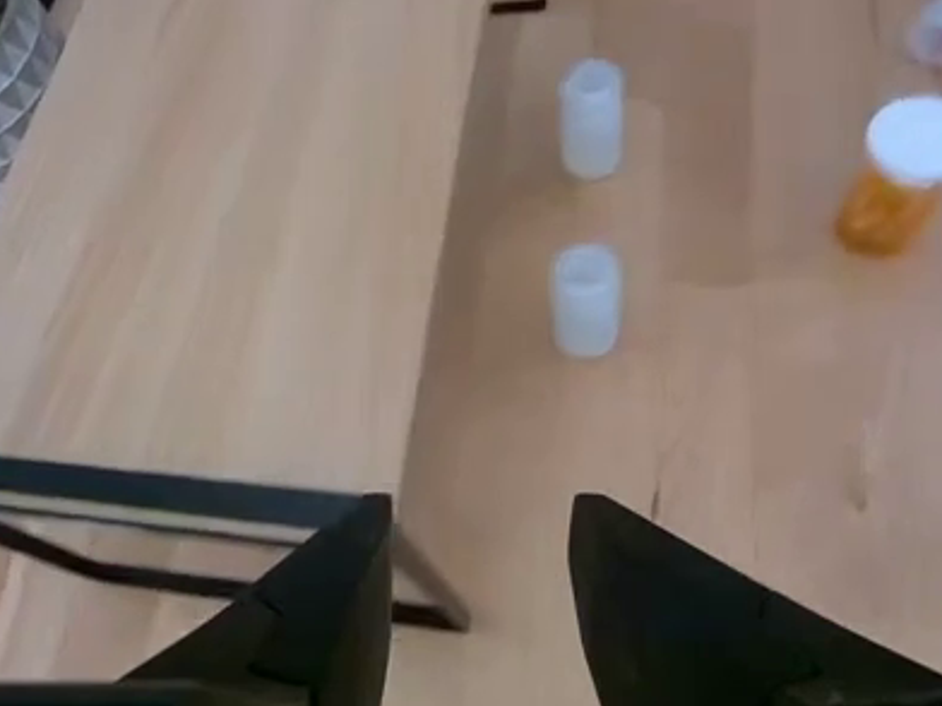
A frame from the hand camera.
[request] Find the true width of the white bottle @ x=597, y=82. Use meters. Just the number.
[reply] 0.031
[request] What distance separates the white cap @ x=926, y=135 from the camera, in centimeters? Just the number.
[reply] 34.1
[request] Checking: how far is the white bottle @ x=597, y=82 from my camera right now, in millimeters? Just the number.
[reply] 396
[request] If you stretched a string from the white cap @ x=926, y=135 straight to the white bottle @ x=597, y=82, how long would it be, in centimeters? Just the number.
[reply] 15.1
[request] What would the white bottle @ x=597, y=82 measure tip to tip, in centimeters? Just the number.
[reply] 6.4
